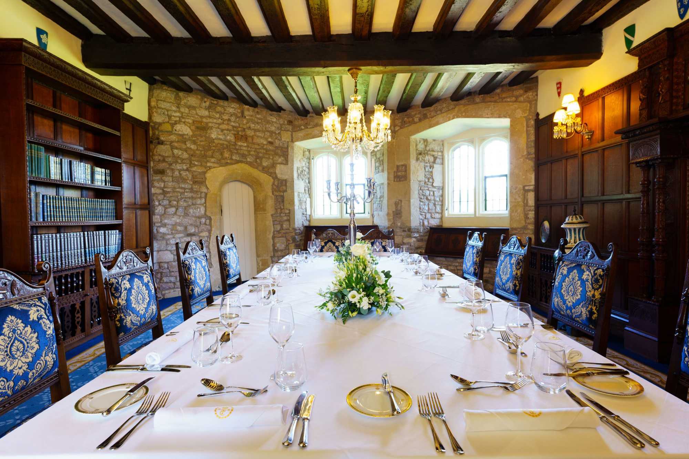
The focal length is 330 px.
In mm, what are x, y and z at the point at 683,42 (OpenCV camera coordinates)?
(2649, -1459, 2609)

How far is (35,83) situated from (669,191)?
5.60m

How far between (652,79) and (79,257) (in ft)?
18.2

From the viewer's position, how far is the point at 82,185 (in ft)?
11.1

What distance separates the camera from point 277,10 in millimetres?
2941

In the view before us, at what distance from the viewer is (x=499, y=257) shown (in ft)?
8.73

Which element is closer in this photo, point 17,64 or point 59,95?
point 17,64

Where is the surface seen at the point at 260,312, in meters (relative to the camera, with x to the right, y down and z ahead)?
(-0.42, 0.42, 1.69)

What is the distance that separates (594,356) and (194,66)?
4.02 metres

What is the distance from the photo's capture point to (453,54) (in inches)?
136

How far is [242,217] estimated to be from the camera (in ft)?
19.4

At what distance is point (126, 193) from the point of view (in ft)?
14.1

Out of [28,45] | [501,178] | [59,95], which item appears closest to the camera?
[28,45]

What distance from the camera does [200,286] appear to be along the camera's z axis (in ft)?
7.70

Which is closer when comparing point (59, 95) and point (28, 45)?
point (28, 45)

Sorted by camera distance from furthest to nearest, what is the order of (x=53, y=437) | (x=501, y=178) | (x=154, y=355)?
1. (x=501, y=178)
2. (x=154, y=355)
3. (x=53, y=437)

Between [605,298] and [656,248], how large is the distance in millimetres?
1895

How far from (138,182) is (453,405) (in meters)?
4.89

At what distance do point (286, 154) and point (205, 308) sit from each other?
185 inches

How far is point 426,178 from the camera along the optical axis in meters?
6.16

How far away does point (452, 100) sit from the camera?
17.7 feet

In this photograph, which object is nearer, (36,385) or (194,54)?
(36,385)

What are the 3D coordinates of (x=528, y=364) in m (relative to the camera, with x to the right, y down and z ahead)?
(0.58, 0.43, 1.06)
